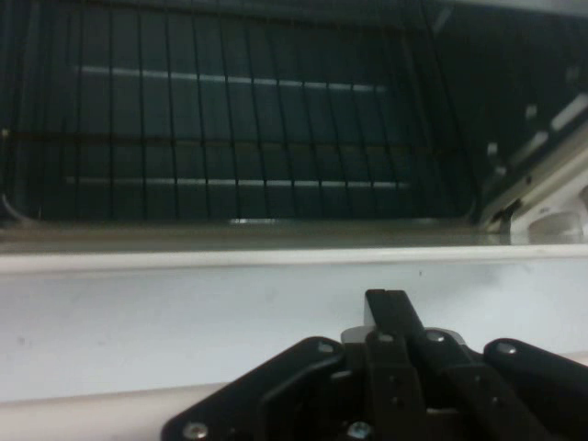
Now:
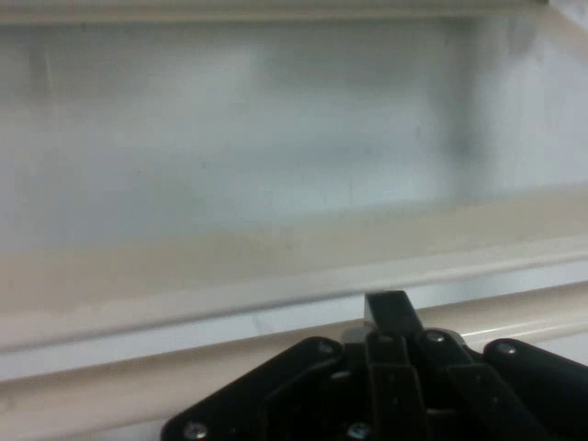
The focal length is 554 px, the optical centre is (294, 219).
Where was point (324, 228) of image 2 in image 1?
out of view
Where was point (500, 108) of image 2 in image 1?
[474, 335]
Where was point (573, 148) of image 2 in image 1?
hidden
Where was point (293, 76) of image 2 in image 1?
[295, 302]
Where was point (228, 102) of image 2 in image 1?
[237, 327]
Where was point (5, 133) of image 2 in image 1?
[44, 359]
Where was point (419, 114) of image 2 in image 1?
hidden
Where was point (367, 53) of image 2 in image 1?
[360, 281]
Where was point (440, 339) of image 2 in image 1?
on the gripper
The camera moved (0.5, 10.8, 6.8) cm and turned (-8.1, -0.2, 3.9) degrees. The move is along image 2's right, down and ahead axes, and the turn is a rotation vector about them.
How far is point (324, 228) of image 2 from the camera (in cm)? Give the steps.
Same point in image 1: out of view, so can't triangulate
Depth by eye ≈ 37.1 cm
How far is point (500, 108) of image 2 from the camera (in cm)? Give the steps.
Same point in image 1: (474, 335)
Lens distortion: small
Without the rotation = (474, 335) rotated by (8.1, 0.2, -3.9) degrees = (478, 243)
Disparity in y = 243 - 108 = 135 px
Pixels from centre = 243 - 219 = 24 px
Depth = (focal length × move down - pixels from centre × move ahead) / disparity = (554 × 10.8 - 24 × 6.8) / 135 = (5983.2 - 163.2) / 135 = 5820 / 135 = 43.1 cm
